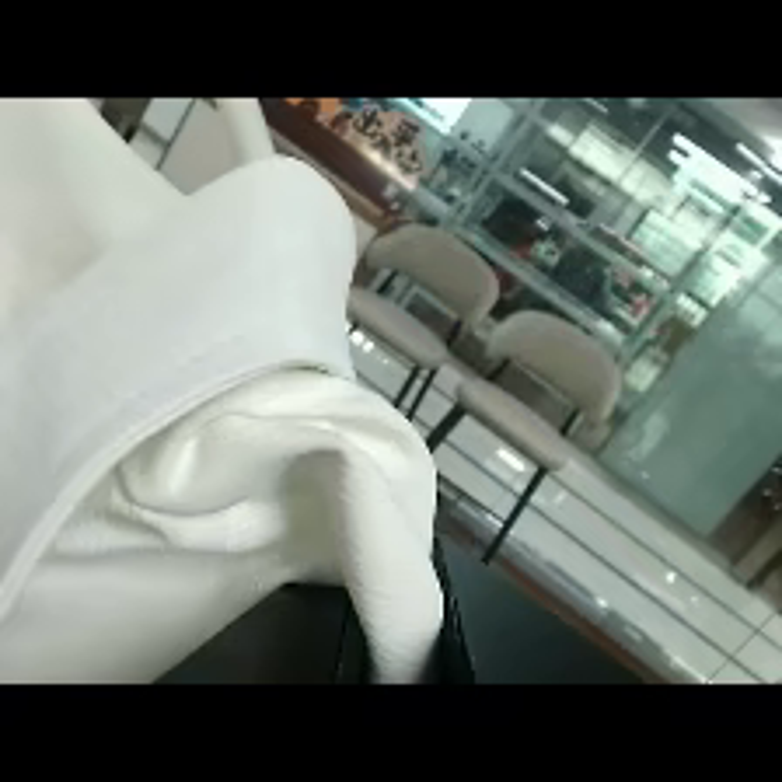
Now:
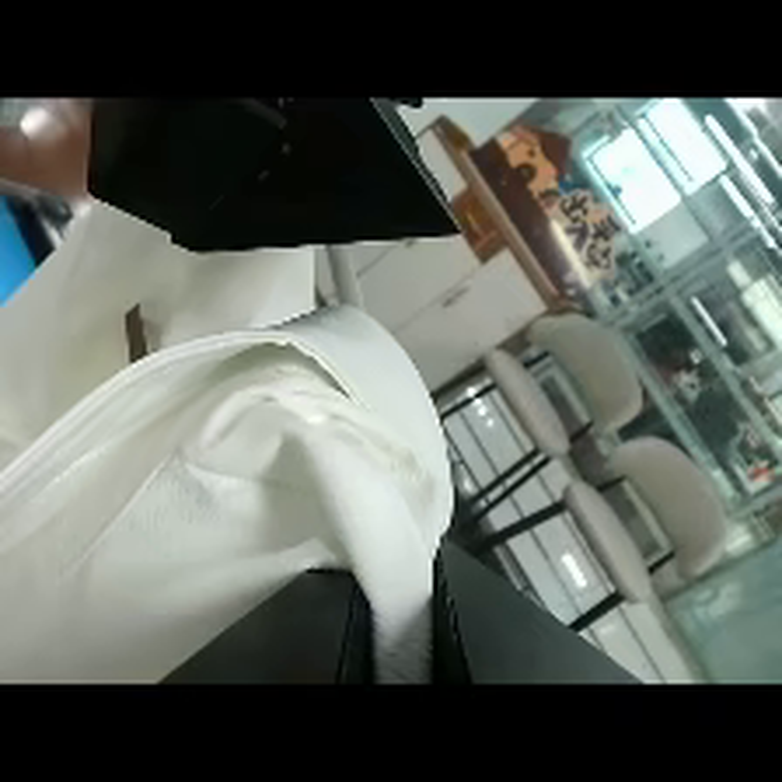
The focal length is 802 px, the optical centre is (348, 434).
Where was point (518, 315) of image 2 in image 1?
[354, 248]
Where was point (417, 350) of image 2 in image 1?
hidden
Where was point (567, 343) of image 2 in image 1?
[407, 257]
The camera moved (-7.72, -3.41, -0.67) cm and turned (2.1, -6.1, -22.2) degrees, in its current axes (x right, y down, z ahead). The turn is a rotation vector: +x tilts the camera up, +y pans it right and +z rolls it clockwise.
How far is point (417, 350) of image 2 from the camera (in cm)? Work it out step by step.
Match in image 1: hidden, so can't triangulate
Depth ≈ 423.0 cm
